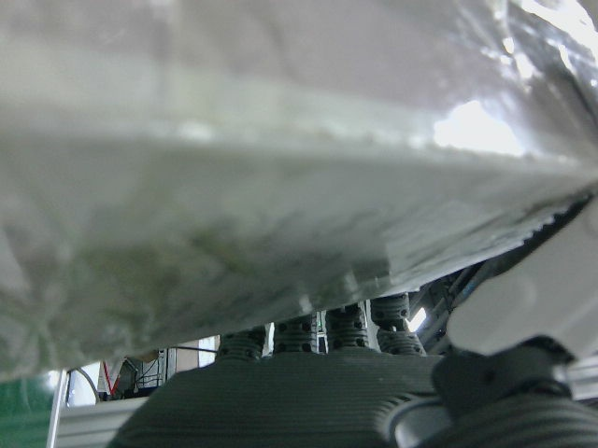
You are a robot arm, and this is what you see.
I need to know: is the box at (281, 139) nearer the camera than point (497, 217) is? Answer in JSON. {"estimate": true}
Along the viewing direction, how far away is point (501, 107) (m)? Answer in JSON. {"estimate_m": 0.079}
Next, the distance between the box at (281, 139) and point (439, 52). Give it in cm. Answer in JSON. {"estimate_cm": 3.8}
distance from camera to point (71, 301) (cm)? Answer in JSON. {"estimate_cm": 8.6}
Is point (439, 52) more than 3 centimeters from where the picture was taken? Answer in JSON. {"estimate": true}
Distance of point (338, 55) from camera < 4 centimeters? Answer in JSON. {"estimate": false}
